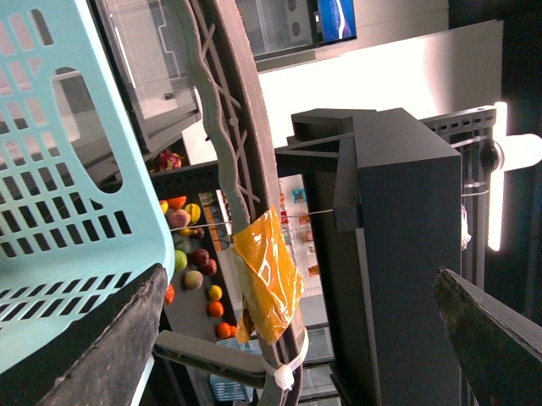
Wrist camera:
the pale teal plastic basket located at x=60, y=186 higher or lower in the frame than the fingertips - higher
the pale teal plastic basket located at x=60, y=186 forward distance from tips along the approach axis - 18.3 cm
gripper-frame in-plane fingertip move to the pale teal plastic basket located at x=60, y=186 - left by 19.0 cm, then down by 6.1 cm
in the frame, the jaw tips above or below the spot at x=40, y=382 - above
